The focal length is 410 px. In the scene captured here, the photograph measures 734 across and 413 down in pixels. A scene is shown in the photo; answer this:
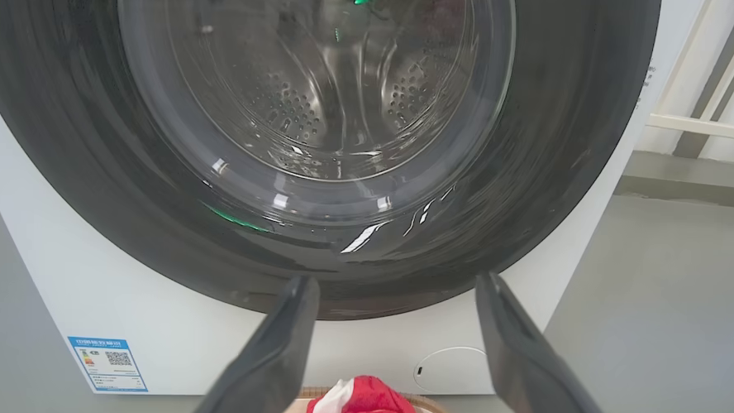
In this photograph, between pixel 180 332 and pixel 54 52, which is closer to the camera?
pixel 54 52

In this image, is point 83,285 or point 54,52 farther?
point 83,285

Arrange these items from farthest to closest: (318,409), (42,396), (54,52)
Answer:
(42,396) > (318,409) > (54,52)

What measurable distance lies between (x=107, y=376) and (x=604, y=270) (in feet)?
3.20

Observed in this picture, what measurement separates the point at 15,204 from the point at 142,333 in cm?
19.5

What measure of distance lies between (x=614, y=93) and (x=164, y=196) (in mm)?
381

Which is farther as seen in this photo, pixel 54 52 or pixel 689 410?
pixel 689 410

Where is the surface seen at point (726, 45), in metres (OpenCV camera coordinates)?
(1.169, -0.526, 1.215)

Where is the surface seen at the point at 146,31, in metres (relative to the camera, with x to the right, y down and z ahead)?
(-0.174, -0.138, 0.332)

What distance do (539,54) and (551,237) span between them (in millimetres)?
207

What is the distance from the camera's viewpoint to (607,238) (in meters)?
1.01

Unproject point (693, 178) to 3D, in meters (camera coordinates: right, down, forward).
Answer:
(1.114, -0.097, 1.289)

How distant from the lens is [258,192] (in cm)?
41.3

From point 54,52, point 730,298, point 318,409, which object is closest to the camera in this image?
point 54,52

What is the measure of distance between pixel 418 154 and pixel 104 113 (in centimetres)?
26.8

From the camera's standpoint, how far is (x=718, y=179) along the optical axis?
1.29m

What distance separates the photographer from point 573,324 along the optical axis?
2.459ft

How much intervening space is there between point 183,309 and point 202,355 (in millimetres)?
84

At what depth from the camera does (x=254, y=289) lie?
0.41 m

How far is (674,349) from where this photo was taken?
2.321ft

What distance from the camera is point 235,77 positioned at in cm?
38.5

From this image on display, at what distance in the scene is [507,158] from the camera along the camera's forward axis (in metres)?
0.35

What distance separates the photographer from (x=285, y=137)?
1.373ft
